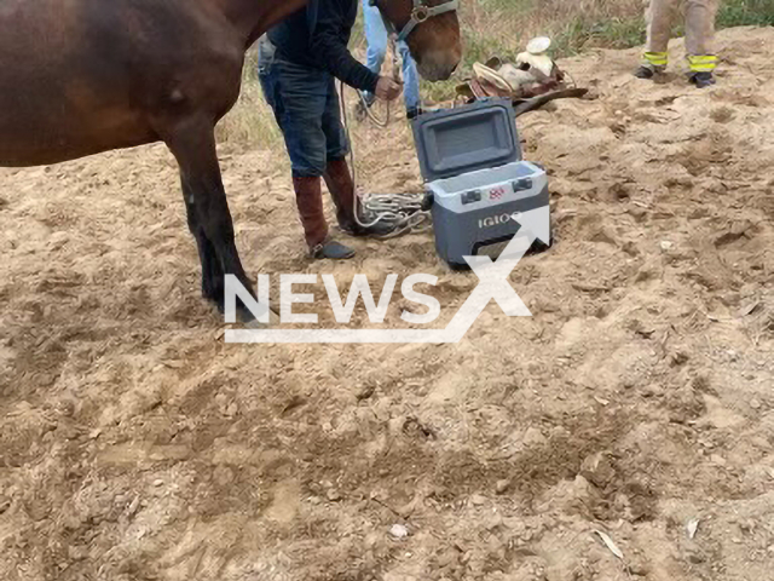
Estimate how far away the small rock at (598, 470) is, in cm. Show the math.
Endpoints: (586, 456), (611, 481)
Actual size ≈ 10.4 cm
Apparent size = √((611 - 586)² + (481 - 456)²) = 35 px
Focal length ≈ 840 px
Depth = focal length × actual size / apparent size = 840 × 10.4 / 35 = 249.6 cm
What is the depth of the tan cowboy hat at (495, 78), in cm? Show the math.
Endpoints: (472, 68), (512, 87)
Actual size ≈ 30.8 cm
Apparent size = √((512 - 472)² + (87 - 68)²) = 44 px
Depth = focal length × actual size / apparent size = 840 × 30.8 / 44 = 588.0 cm
